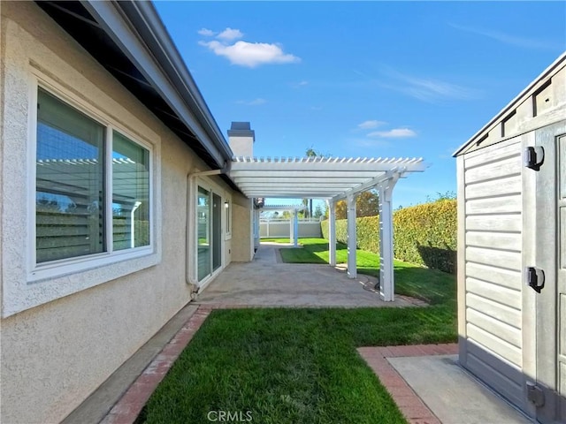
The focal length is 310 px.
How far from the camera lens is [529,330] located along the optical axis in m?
2.88

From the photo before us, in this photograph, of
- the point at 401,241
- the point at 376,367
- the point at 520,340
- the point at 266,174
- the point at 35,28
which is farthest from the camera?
the point at 401,241

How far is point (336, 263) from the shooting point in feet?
47.9

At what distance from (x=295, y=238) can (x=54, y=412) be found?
2318 cm

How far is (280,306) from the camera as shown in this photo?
685 cm

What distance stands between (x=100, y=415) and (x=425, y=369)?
12.1 feet

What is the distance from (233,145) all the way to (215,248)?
22.8 feet

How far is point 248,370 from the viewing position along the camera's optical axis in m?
3.75

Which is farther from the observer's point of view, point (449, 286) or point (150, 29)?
point (449, 286)

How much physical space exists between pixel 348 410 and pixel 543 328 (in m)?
1.92

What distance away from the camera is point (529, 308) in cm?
288

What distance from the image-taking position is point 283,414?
290 centimetres

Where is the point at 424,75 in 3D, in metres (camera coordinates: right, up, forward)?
(6.33, 6.13, 13.77)

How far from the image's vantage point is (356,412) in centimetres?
294

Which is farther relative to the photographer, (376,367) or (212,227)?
(212,227)

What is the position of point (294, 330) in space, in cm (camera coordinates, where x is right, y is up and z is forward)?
(19, -200, 516)

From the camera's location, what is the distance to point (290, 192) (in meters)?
12.9

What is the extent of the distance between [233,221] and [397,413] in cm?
1350

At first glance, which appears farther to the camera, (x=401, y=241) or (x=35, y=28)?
(x=401, y=241)

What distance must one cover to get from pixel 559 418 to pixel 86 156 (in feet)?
16.6

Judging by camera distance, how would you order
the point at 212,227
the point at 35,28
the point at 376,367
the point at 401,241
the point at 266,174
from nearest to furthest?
the point at 35,28 → the point at 376,367 → the point at 266,174 → the point at 212,227 → the point at 401,241

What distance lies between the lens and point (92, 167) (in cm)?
336

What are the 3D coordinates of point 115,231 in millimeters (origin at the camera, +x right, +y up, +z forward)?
(-2125, -252, 3893)
